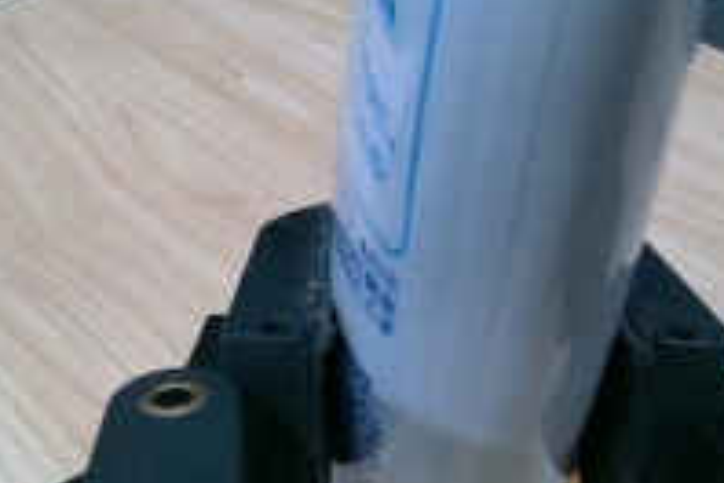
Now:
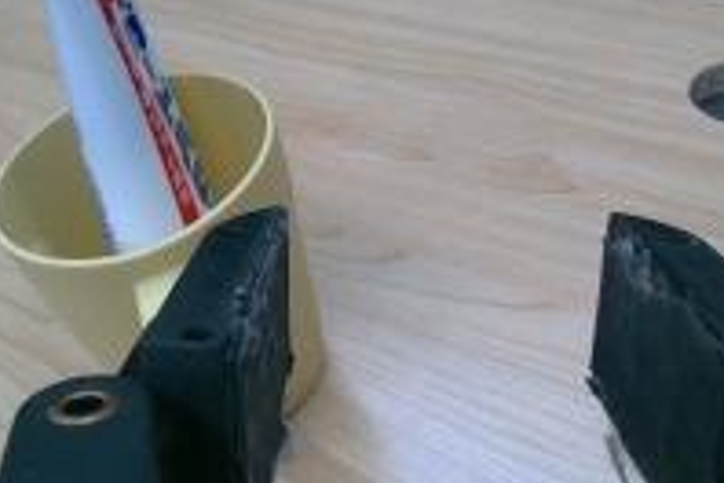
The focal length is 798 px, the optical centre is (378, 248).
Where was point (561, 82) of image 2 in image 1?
out of view
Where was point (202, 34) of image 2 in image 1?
hidden
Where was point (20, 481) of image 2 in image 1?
on the gripper
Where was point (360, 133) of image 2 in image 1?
hidden
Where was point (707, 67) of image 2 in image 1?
out of view
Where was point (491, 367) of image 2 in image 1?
out of view
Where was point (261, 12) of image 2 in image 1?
hidden
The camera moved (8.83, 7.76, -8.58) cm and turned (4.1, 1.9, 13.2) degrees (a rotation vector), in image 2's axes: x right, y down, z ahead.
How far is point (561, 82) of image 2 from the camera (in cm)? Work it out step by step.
In image 1: out of view, so can't triangulate
Estimated depth ≈ 38.9 cm
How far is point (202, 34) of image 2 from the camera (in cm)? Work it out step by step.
In image 1: hidden, so can't triangulate
Estimated depth ≈ 49.1 cm
